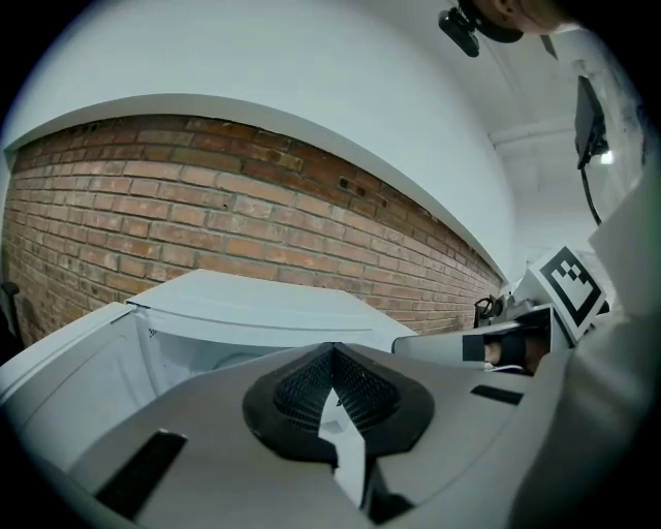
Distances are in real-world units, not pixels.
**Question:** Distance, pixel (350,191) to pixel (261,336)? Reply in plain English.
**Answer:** Taking depth into account, pixel (350,191) and pixel (261,336) are 52cm apart.

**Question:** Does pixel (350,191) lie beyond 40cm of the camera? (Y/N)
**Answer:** Y

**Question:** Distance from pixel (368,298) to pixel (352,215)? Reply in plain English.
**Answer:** Pixel (368,298) lies at a distance from pixel (352,215) of about 33cm.

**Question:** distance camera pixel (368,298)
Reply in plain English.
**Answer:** Seen from the camera, pixel (368,298) lies at a depth of 62cm.

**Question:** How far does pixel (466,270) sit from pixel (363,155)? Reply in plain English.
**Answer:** The Euclidean distance from pixel (363,155) to pixel (466,270) measures 120cm.

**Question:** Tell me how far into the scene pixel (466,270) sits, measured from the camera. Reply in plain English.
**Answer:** The z-distance from the camera to pixel (466,270) is 101cm.

